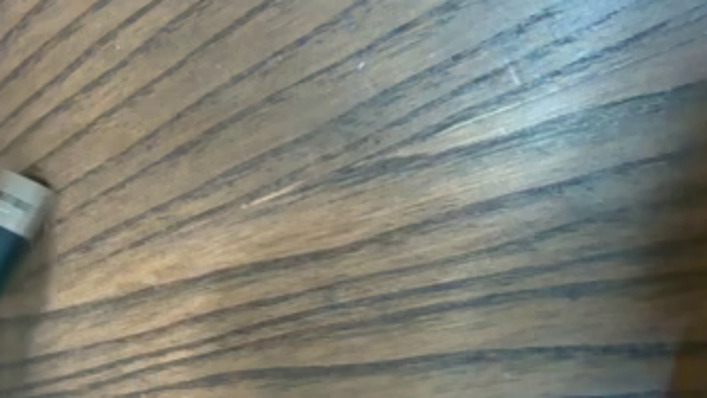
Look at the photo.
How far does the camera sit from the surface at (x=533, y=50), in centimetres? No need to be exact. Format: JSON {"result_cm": 11}
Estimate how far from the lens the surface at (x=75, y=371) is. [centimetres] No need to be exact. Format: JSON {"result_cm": 17}
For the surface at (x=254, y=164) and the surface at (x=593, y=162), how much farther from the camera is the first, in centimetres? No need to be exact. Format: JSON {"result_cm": 3}
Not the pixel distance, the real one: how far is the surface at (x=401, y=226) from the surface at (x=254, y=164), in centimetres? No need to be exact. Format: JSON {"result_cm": 3}
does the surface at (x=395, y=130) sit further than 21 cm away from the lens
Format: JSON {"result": false}
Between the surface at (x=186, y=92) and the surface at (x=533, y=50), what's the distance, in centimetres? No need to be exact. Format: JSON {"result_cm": 7}
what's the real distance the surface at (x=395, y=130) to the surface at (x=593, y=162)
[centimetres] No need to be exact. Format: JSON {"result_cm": 3}
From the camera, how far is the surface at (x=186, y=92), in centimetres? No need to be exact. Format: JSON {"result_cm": 14}
